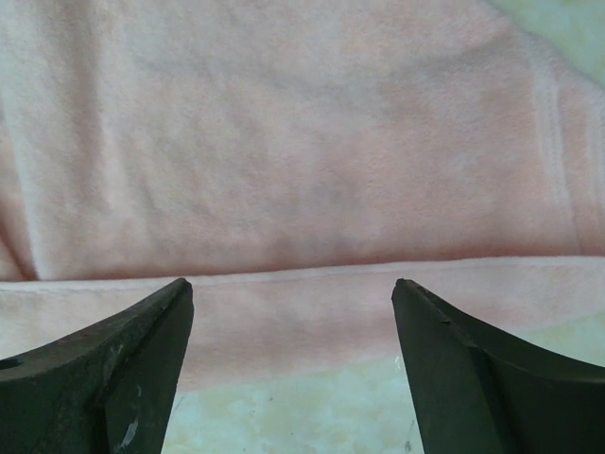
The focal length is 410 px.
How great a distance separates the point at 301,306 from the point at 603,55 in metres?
0.240

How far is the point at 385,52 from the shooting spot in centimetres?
25.3

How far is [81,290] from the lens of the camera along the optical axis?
0.877ft

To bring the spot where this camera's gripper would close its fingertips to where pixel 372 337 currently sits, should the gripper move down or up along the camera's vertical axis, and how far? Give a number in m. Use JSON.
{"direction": "down", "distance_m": 0.049}

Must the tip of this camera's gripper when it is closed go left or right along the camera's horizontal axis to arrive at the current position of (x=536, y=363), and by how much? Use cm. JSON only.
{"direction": "right", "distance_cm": 4.4}

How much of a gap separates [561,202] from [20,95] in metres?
0.342

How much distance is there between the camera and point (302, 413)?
265 mm

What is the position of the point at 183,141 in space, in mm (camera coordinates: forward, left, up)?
(266, 77, 55)

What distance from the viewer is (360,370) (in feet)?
0.857

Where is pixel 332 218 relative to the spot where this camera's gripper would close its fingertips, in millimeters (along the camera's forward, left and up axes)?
(110, -21, 27)

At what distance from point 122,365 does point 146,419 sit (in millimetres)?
23

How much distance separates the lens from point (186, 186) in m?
0.266

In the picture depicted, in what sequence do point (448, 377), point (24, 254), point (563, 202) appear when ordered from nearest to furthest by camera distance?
point (448, 377), point (563, 202), point (24, 254)

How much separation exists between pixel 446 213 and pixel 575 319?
0.339 ft

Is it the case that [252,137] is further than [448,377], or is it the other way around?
[252,137]

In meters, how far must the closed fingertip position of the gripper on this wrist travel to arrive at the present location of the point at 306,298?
0.116

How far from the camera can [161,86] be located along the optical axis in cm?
26.6

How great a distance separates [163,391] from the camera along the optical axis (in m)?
0.117

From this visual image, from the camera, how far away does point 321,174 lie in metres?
0.259

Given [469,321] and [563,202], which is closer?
[469,321]

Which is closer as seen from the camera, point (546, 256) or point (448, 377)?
point (448, 377)

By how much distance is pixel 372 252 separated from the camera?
258 millimetres

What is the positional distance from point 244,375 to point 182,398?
1.69 inches

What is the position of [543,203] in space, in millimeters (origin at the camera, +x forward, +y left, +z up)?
(248, -148, 14)

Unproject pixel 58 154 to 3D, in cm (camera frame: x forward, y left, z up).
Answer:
(27.0, 16.2, 4.8)

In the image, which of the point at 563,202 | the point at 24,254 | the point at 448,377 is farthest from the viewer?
the point at 24,254

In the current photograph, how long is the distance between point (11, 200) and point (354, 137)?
0.233 m
